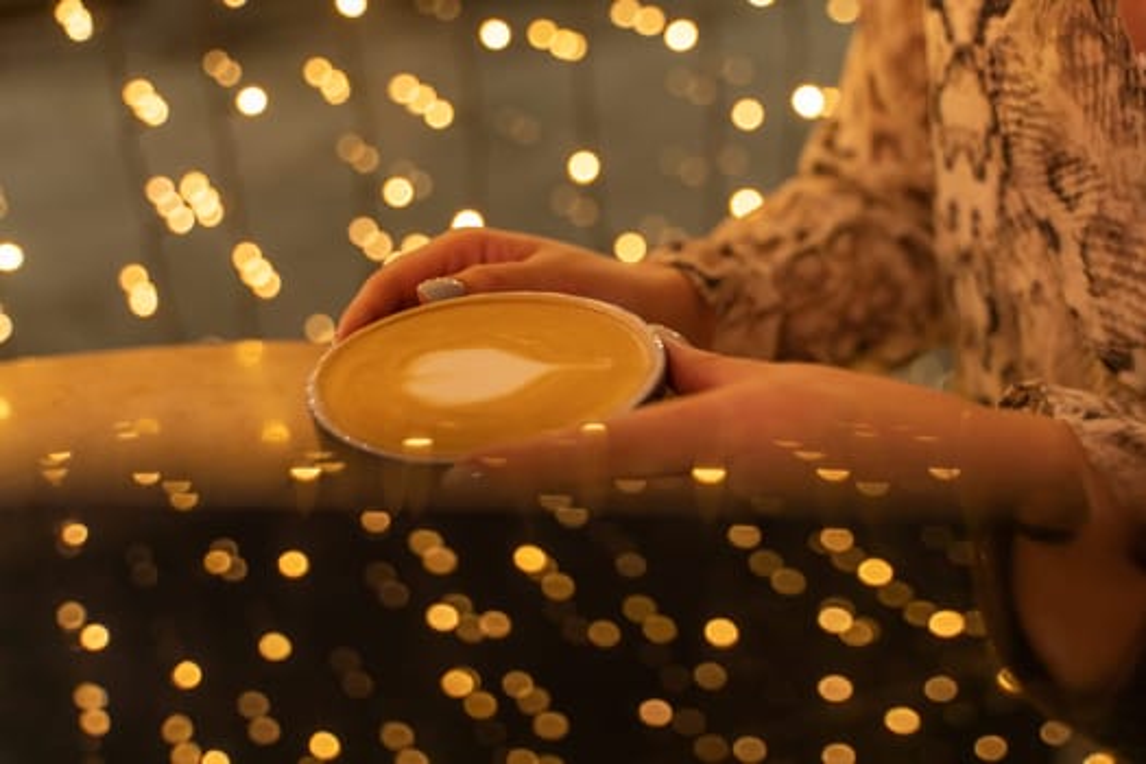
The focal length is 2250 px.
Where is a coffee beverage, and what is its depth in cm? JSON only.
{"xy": [485, 372], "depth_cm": 60.6}
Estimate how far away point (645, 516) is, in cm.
51.4
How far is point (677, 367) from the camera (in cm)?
60.3
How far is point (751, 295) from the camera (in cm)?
80.9
